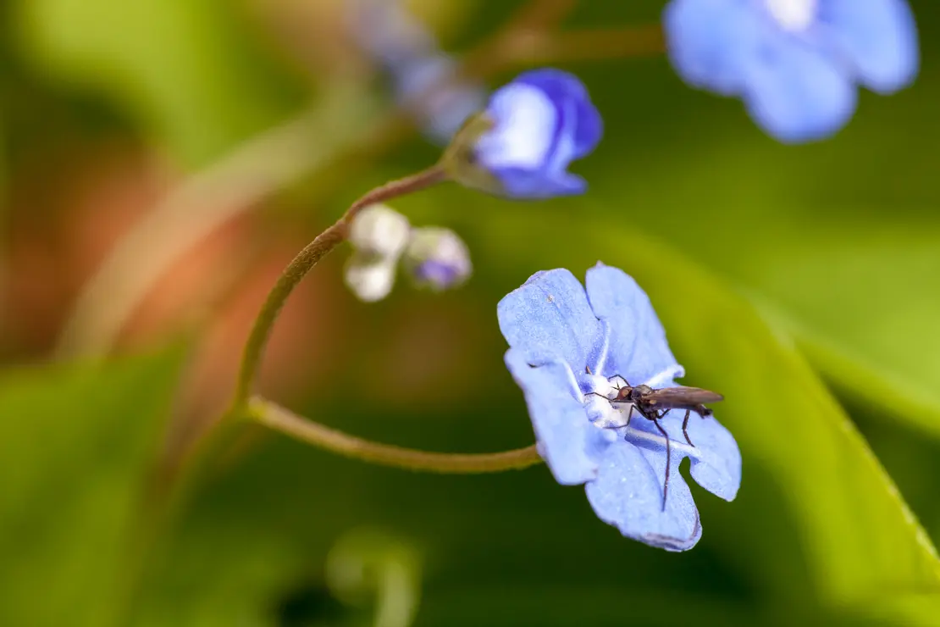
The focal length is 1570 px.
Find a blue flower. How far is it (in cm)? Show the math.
Position in the image: (590, 424)
Opposite edges: (534, 274), (692, 546)
Span in pixels = sqrt((692 - 534)**2 + (546 - 274)**2) = 315 px
True span ~ 1.0 cm
Distance = focal length * true span / span in pixels = 1570 * 1.0 / 315 = 5.0 cm
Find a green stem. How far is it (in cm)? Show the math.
Position in the image: (385, 450)
Opposite edges: (247, 413), (540, 462)
Span in pixels = sqrt((540 - 247)**2 + (462 - 413)**2) = 297 px
True span ~ 1.1 cm
Distance = focal length * true span / span in pixels = 1570 * 1.1 / 297 = 5.8 cm
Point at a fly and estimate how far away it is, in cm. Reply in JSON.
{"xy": [660, 407], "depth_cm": 5.3}
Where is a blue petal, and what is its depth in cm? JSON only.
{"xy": [557, 419], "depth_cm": 4.8}
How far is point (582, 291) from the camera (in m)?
0.054
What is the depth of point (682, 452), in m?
0.054
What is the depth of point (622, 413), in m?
0.054
